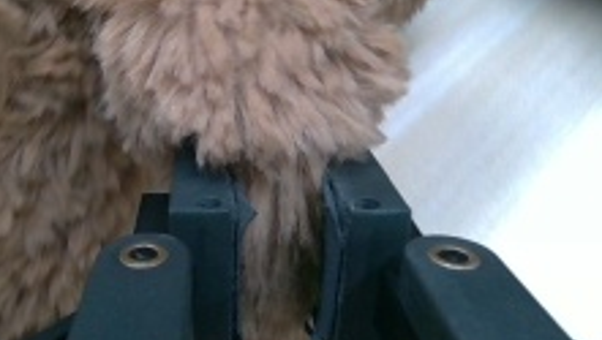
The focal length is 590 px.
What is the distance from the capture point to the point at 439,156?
20.8 cm

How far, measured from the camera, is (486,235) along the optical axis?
192 mm

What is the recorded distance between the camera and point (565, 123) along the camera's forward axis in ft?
0.735

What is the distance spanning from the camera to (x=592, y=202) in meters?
0.204

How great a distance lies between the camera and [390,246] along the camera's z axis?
8.1 centimetres

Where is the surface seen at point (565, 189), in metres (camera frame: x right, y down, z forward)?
(0.084, 0.006, 0.206)

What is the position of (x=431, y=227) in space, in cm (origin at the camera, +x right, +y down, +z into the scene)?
(3.9, 1.7, 19.1)

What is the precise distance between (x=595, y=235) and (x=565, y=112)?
0.168ft

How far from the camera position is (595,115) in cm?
22.8

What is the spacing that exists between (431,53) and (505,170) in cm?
5.8

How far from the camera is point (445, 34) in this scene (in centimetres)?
24.7

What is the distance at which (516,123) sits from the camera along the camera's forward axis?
22.1 centimetres

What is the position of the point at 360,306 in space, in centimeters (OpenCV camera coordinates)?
(0.8, 1.8, 8.3)

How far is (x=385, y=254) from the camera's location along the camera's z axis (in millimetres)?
81
